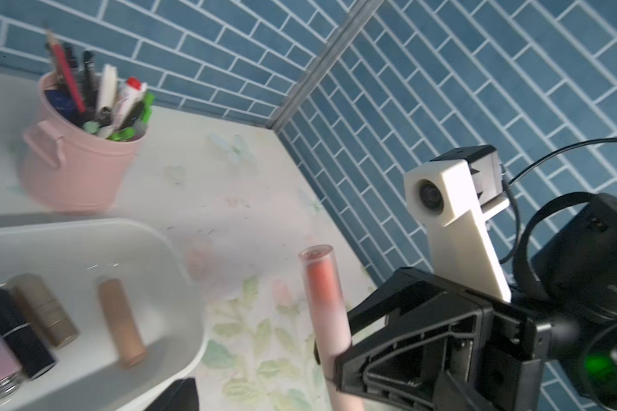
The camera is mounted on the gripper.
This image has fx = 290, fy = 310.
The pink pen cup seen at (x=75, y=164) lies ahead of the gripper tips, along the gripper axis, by 8.5 inches.
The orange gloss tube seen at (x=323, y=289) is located 1.8 inches from the end effector's fingertips.
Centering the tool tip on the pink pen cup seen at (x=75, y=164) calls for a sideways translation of 9.3 inches to the left.
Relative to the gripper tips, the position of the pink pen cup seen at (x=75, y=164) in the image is higher.
